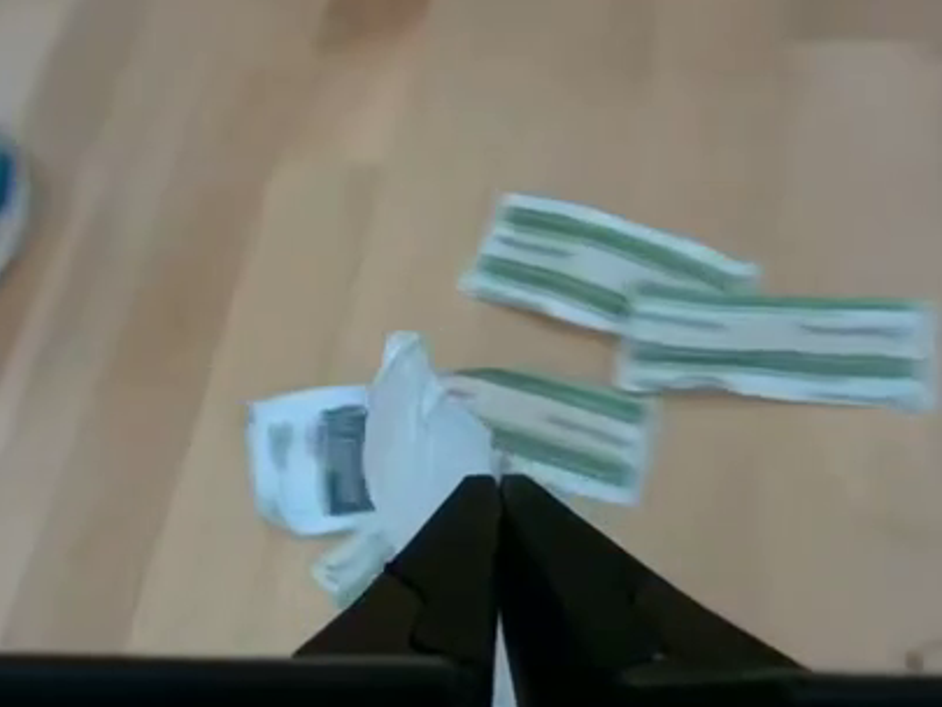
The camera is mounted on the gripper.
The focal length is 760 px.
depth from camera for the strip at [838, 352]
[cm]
Around 22.4 centimeters.
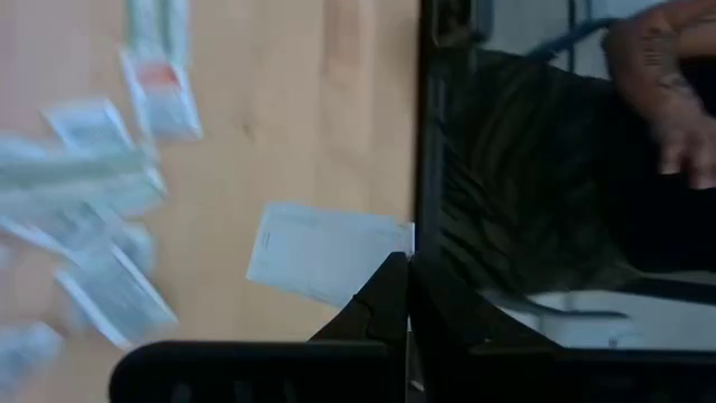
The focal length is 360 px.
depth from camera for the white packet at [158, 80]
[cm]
Around 22.0 centimeters.
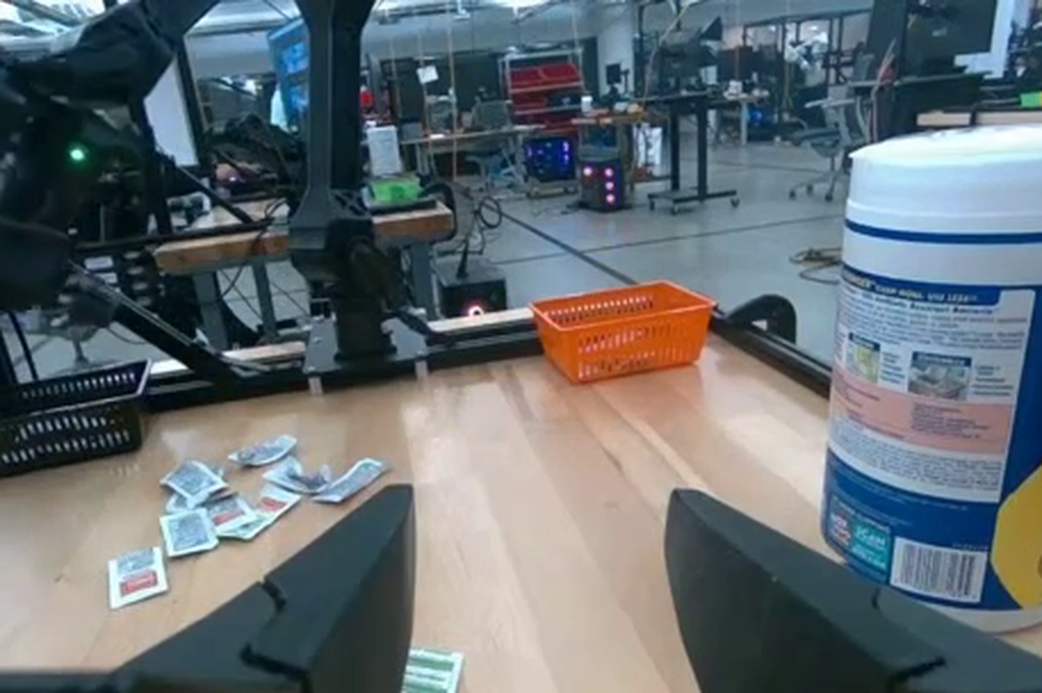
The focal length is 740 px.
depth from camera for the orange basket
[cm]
Around 67.9 centimeters.
